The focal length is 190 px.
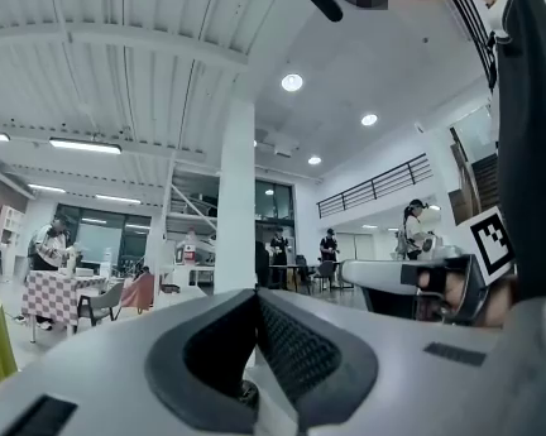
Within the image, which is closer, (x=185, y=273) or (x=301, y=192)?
(x=185, y=273)

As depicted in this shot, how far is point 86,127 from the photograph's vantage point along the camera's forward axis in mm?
1955

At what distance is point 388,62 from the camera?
138.42 inches

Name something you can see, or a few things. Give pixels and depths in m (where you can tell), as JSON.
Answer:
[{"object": "white pillar", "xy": [235, 197], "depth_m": 1.497}, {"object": "high ribbed ceiling", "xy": [135, 14]}]

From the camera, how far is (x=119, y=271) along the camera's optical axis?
4.363 meters

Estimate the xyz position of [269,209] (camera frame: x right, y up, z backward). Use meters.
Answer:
(-0.123, 0.362, -7.834)

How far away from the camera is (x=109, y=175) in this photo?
3519mm

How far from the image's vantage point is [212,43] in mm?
1293

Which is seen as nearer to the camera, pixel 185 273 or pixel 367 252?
pixel 185 273

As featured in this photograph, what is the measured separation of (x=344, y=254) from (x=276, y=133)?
6138mm

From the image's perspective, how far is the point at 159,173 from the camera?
12.190 ft

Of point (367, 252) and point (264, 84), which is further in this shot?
point (367, 252)

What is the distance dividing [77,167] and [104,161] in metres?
0.971

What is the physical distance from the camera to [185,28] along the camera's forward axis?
43.02 inches

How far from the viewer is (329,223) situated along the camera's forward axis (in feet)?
27.366

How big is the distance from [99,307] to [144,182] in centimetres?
359.5

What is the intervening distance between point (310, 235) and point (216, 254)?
7161 mm

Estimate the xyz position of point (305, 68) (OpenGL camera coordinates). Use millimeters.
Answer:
(863, 3559, -3800)
